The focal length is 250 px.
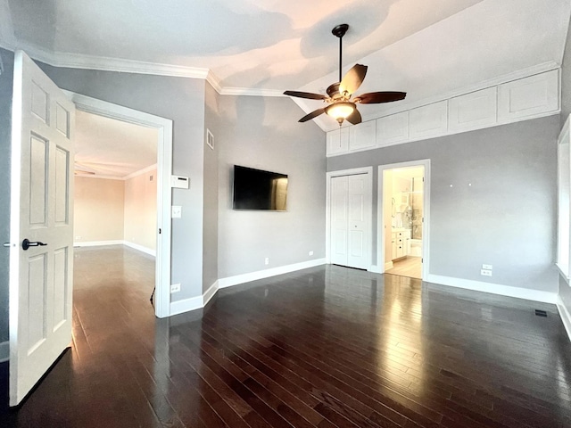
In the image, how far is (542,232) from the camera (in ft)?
11.3

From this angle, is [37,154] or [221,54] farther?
[221,54]

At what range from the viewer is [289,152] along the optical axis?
5008mm

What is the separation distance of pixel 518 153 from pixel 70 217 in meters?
5.54

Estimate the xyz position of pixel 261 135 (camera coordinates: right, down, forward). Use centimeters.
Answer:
(-42, -139, 447)

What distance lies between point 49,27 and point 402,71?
424 cm

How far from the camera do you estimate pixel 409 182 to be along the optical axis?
754cm

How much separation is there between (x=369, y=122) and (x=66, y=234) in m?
5.14

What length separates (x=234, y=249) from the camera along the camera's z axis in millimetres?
4117

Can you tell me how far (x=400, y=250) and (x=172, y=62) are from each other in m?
6.12

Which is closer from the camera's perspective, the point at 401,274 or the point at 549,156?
the point at 549,156

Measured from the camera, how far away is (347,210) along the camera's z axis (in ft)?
18.2

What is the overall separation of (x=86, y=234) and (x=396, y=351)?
10.1 meters

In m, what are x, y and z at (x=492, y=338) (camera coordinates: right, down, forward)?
(2.02, 1.21, 2.44)

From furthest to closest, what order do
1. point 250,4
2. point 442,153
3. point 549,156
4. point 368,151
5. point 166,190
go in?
point 368,151, point 442,153, point 549,156, point 166,190, point 250,4

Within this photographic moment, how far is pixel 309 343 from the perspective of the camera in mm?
2316

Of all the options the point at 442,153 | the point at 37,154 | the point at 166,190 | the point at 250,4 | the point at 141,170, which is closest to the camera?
the point at 37,154

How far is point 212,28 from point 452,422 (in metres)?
3.57

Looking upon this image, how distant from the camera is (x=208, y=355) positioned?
2.11m

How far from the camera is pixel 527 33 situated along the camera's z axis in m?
2.98

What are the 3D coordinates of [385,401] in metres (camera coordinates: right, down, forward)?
(0.64, 1.20, 1.60)

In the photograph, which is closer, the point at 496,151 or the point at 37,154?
the point at 37,154

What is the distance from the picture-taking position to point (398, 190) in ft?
23.2
